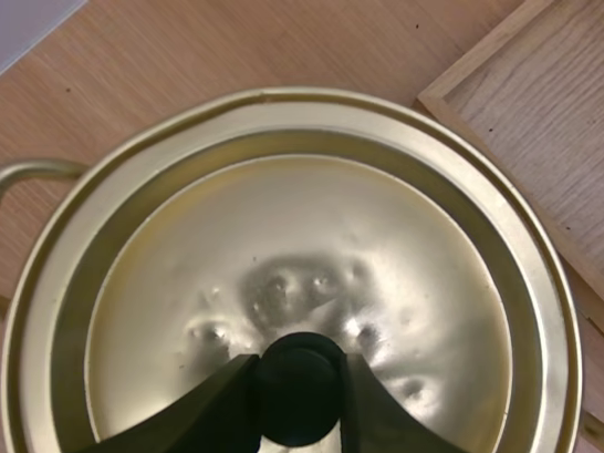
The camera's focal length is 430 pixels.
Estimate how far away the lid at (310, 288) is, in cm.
13.0
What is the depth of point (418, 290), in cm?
14.1
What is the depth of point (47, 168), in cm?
12.1
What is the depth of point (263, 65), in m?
0.21
